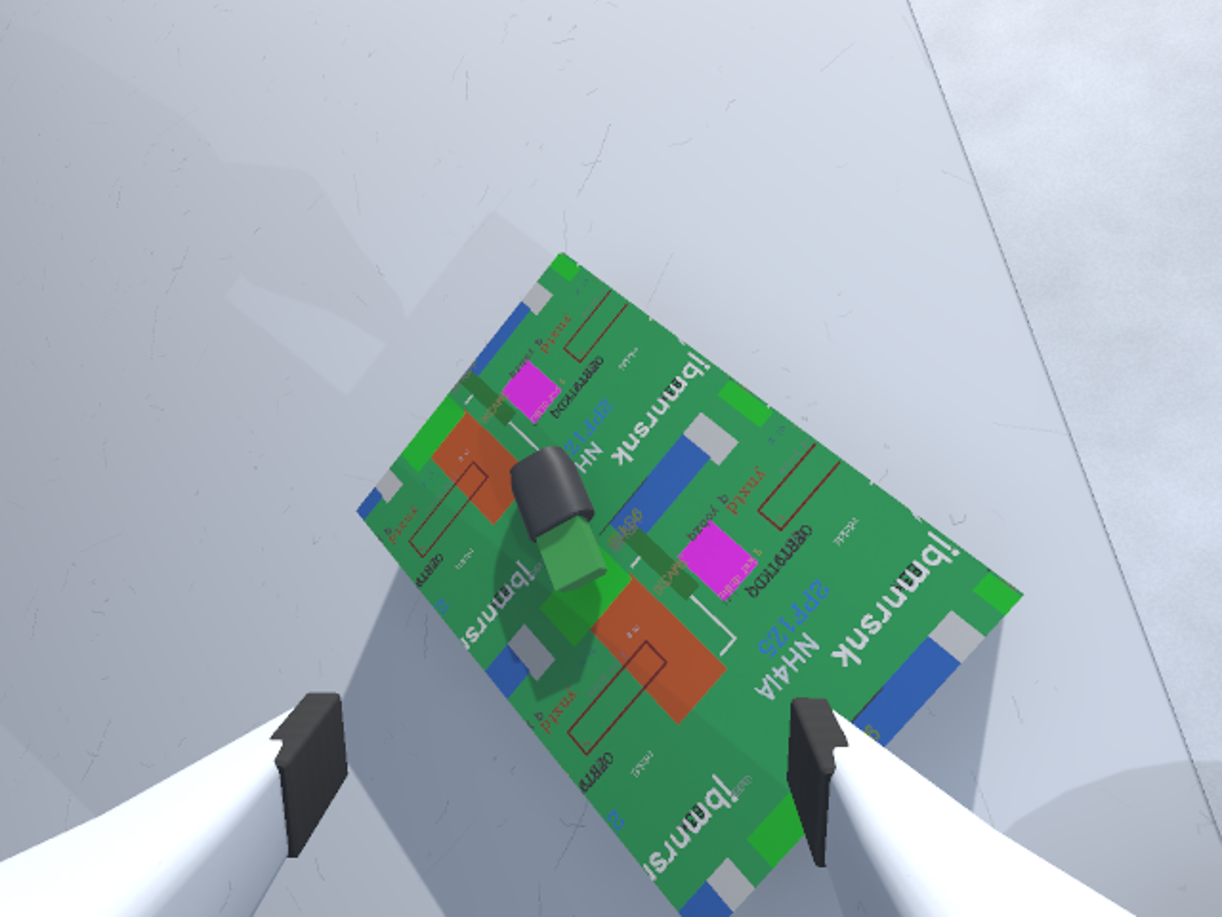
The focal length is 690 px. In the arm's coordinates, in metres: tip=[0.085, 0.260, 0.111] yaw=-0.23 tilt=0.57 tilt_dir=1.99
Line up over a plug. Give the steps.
Plug: at (558, 516)
Spot straight below the gripper: (708, 688)
Offset right in the picture ≈ -0.039 m
Offset up in the picture ≈ 0.047 m
Picture right, in the arm's axes = (cos(yaw), sin(yaw)) = (cos(-0.23), sin(-0.23)) = (0.974, -0.228)
Picture up, in the arm's axes = (-sin(yaw), cos(yaw)) = (0.228, 0.974)
Move = offset right × picture right + offset up × picture up = -0.039 × (0.974, -0.228) + 0.047 × (0.228, 0.974) = (-0.027, 0.055) m
Target = tip + move = (0.085, 0.260) + (-0.027, 0.055) = (0.058, 0.315) m
Length of the move = √((-0.027)² + 0.055²) = 0.061 m
Lined up to begin with (within 0.02 m)? 0.061 ≥ 0.02, so no
